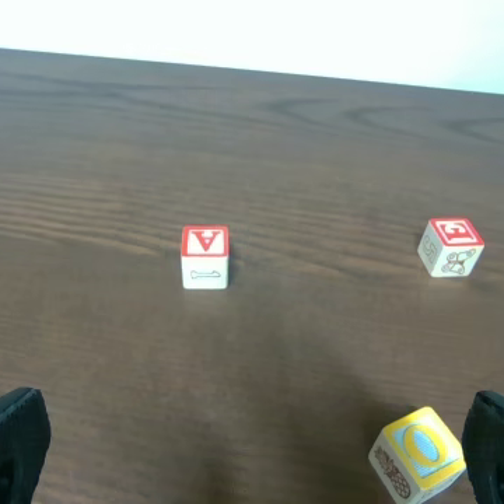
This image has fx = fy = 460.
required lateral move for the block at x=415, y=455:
right
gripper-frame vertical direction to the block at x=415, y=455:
down
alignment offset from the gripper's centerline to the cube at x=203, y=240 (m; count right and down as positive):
-0.03, 0.05
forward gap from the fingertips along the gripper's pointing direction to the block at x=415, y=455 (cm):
7
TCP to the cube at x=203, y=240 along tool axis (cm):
20
